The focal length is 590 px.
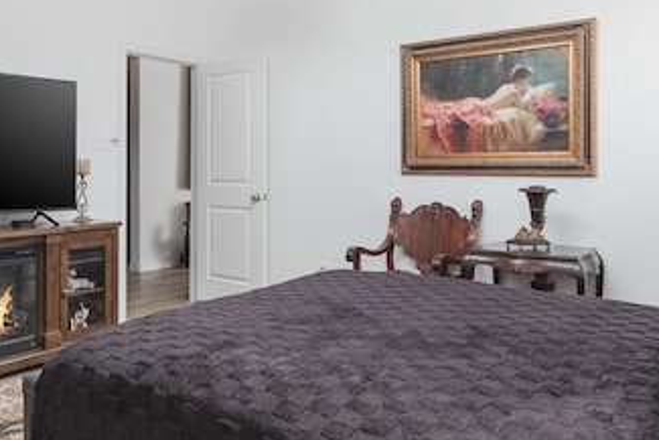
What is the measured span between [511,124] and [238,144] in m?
2.27

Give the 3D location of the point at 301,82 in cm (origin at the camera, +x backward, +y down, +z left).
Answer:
(-460, -110, 23)

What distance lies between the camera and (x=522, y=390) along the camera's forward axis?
1.29 meters

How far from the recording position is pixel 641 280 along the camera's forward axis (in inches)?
135

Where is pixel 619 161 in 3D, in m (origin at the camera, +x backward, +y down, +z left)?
(-3.45, -0.35, -1.63)

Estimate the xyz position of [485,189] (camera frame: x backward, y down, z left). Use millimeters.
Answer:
(-3895, -210, -997)

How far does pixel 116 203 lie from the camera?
4.36 metres

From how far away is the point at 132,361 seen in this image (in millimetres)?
1442

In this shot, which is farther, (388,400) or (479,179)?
(479,179)

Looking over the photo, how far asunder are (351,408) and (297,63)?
380 cm

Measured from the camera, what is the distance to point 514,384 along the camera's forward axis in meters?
1.32

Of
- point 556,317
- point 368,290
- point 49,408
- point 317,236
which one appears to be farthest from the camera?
point 317,236

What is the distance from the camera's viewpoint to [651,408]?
1.20m

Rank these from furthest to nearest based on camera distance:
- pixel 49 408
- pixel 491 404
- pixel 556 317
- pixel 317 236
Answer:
1. pixel 317 236
2. pixel 556 317
3. pixel 49 408
4. pixel 491 404

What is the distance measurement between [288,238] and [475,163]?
1.62 m

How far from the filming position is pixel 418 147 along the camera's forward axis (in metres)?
4.08

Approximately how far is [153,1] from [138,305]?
8.53 feet

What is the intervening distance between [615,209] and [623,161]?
0.28 metres

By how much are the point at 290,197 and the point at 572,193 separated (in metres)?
2.07

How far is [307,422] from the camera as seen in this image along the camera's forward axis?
1134mm

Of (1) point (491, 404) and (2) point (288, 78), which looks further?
(2) point (288, 78)

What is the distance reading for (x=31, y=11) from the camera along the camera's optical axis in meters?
3.74

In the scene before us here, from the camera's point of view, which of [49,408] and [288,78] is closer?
[49,408]
